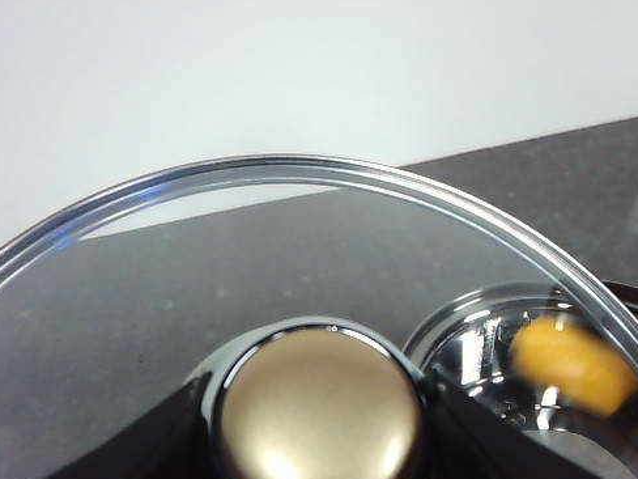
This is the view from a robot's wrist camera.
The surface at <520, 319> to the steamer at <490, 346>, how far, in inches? I'd say 1.2 inches.
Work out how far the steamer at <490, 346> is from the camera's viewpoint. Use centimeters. It's about 43.9 centimeters away.
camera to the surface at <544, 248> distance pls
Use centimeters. Its depth is about 18.5 centimeters.
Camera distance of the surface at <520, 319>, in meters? The camera is 0.439 meters from the surface at <520, 319>.
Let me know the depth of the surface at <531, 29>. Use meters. Close to 0.807 meters.
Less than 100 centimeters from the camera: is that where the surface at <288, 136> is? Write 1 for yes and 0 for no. 1
